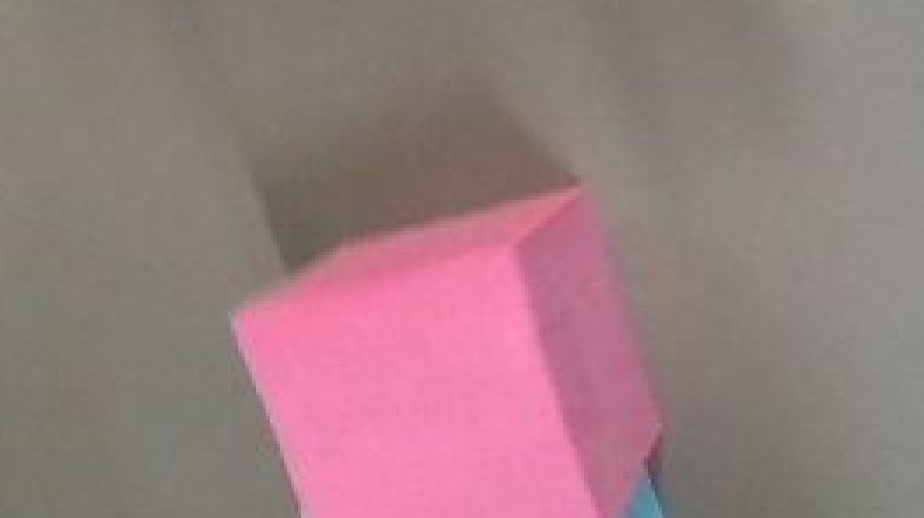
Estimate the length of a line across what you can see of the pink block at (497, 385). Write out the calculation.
Physical span ~ 7.9 cm
Endpoints: (282, 452), (633, 343)
Apparent span = sqrt((633 - 282)**2 + (452 - 343)**2) = 368 px
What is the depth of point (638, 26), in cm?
29.2
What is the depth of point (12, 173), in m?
0.338
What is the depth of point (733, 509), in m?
0.312
